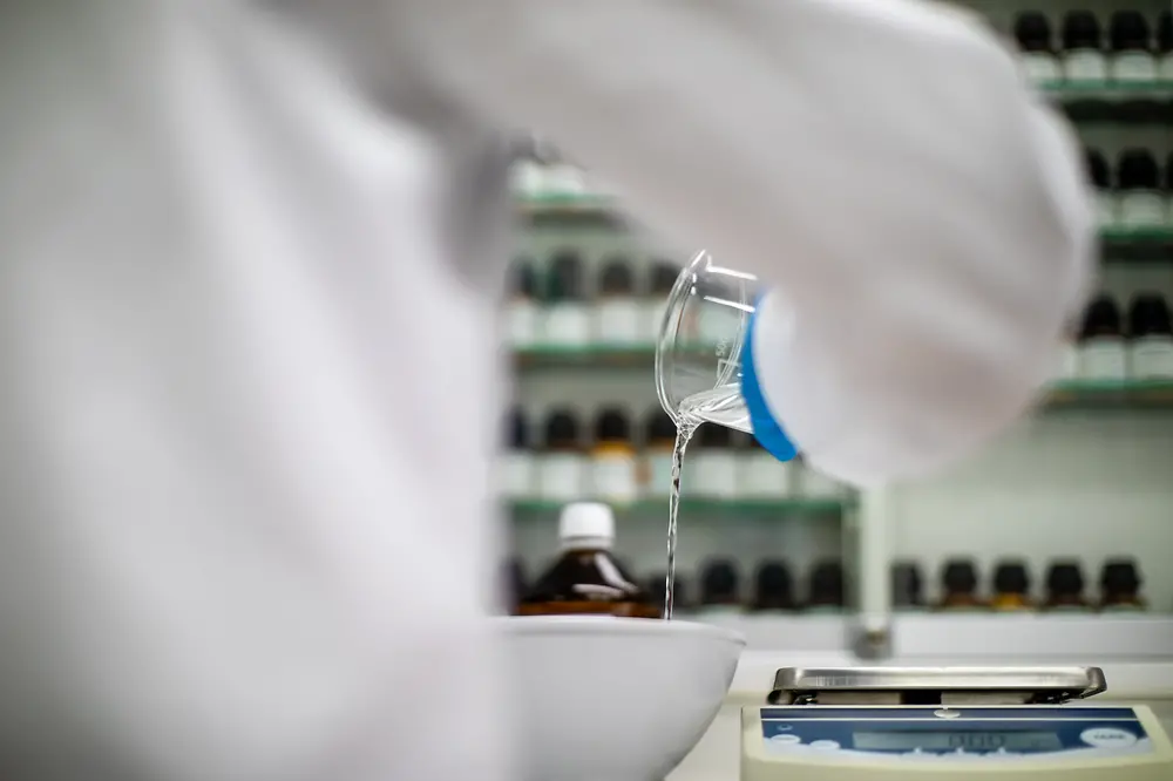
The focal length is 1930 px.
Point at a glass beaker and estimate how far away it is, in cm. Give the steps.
Location: (714, 354)
Edge pixels: (691, 260), (778, 457)
Size in pixels = √((778 - 691)² + (457 - 260)²) = 215 px
True size ≈ 9.9 cm
Depth = focal length × true size / size in pixels = 1930 × 9.9 / 215 = 88.9 cm
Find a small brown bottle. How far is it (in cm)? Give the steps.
Location: (588, 571)
Edge pixels: (570, 504), (598, 613)
Size in pixels = √((598 - 570)² + (613 - 504)²) = 113 px
True size ≈ 5.9 cm
Depth = focal length × true size / size in pixels = 1930 × 5.9 / 113 = 100.8 cm
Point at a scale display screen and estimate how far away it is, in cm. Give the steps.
Location: (960, 741)
Edge pixels: (852, 737), (1060, 741)
Size in pixels = √((1060 - 852)² + (741 - 737)²) = 208 px
True size ≈ 9.4 cm
Depth = focal length × true size / size in pixels = 1930 × 9.4 / 208 = 87.2 cm
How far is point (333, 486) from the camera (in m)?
0.572
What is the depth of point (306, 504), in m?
0.570
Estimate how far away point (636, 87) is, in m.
0.573
